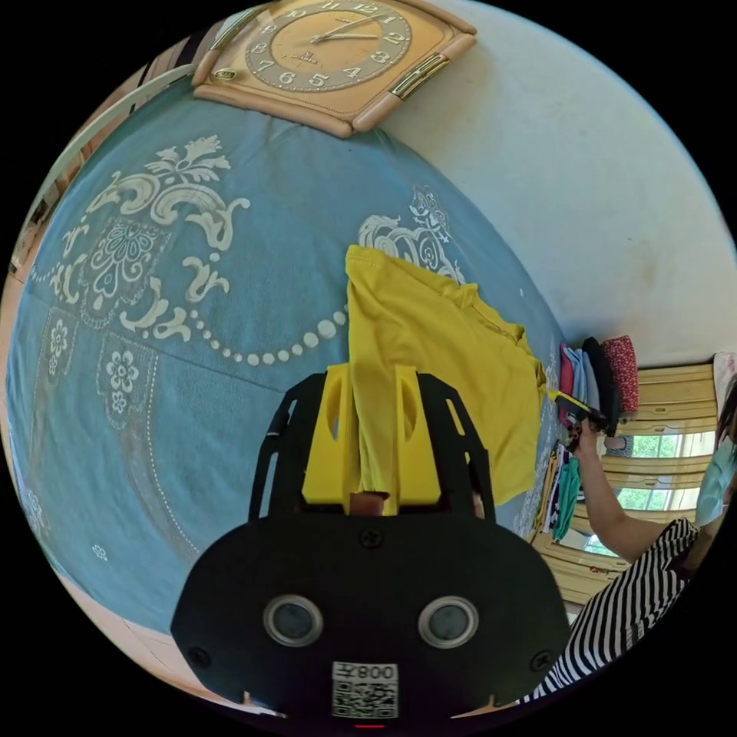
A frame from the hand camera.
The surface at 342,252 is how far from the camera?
It's roughly 0.228 m from the lens.
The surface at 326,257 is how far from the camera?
It's roughly 0.218 m from the lens.
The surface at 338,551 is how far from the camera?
It's roughly 0.043 m from the lens.
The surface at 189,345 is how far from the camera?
It's roughly 0.148 m from the lens.
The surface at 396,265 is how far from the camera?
It's roughly 0.260 m from the lens.
